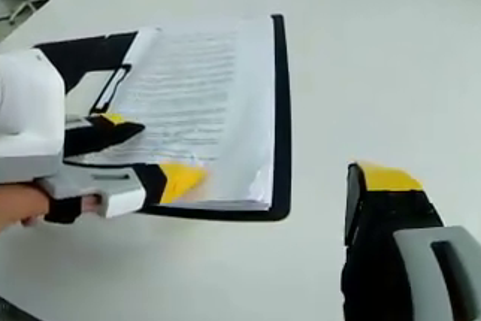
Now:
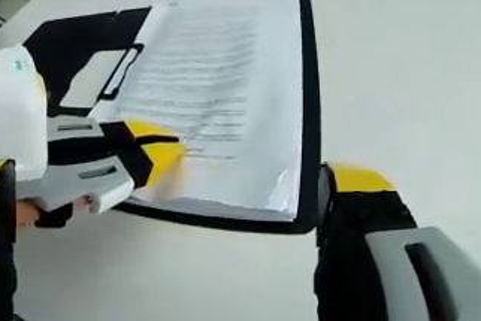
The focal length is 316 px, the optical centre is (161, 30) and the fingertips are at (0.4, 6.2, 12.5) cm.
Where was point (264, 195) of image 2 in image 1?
[244, 188]
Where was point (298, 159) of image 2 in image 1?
[271, 157]
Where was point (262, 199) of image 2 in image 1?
[242, 192]
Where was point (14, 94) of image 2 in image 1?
[42, 77]
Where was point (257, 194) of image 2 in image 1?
[238, 188]
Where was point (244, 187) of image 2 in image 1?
[226, 182]
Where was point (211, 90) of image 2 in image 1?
[194, 102]
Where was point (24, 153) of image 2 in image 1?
[46, 130]
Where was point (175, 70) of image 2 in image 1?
[161, 87]
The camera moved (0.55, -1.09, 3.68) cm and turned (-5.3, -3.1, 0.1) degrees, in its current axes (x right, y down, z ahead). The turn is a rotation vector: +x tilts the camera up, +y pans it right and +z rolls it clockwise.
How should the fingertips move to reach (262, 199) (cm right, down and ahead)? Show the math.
Match in image 1: (242, 192)
Lens distortion: too large to triangulate
Estimated depth ≈ 18.2 cm
Right of the camera ≈ 6.8 cm
Down from the camera ≈ 11.3 cm
Offset = (right, down, depth) − fingertips = (6.8, 11.3, 18.2) − (0.4, 6.2, 12.5) = (6.4, 5.1, 5.7) cm
Is that point where the fingertips would close? no
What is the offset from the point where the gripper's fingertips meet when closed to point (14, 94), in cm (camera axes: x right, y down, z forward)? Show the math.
Match in image 1: (42, 77)
Lens distortion: too large to triangulate
Estimated depth ≈ 13.4 cm
Right of the camera ≈ -6.9 cm
Down from the camera ≈ 3.0 cm
Offset = (right, down, depth) − fingertips = (-6.9, 3.0, 13.4) − (0.4, 6.2, 12.5) = (-7.3, -3.2, 0.9) cm
Is that point where the fingertips would close? no
